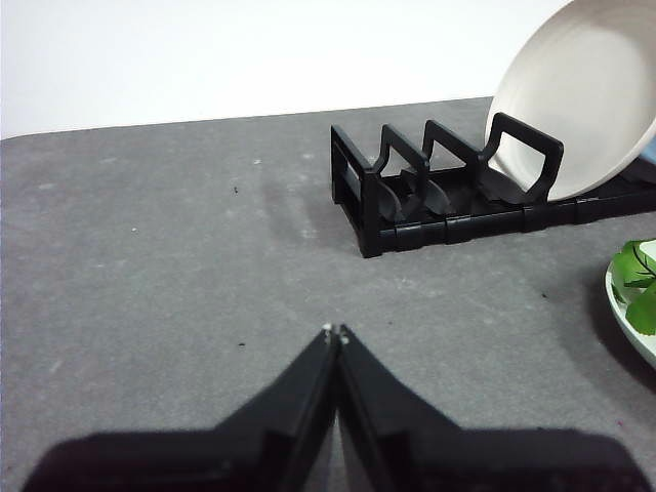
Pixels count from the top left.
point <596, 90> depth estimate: 16.6 inches
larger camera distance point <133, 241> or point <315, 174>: point <315, 174>
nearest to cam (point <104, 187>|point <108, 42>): point <104, 187>
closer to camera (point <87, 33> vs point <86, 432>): point <86, 432>
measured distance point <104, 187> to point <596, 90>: 19.8 inches
